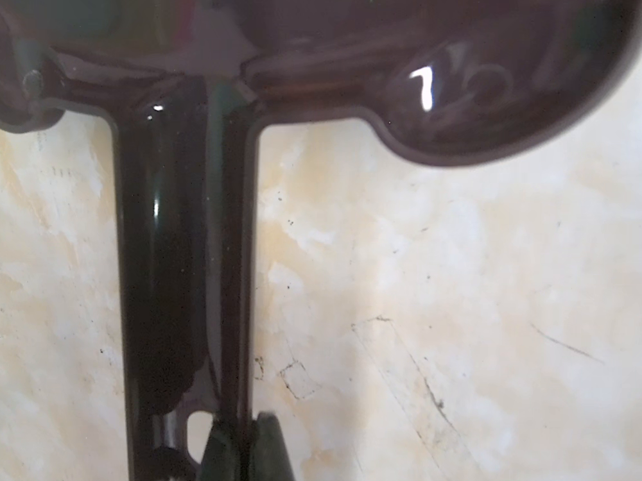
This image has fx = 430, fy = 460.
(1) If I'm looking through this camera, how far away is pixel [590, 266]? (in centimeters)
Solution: Around 11.8 centimeters.
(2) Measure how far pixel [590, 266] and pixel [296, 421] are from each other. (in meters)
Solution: Around 0.102 meters.
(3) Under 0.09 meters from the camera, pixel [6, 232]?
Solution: No.
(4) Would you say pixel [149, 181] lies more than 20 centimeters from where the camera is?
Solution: No.
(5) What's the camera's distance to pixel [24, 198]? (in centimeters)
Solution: Around 15.3 centimeters.
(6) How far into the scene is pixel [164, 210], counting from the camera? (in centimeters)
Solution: Around 8.4 centimeters.
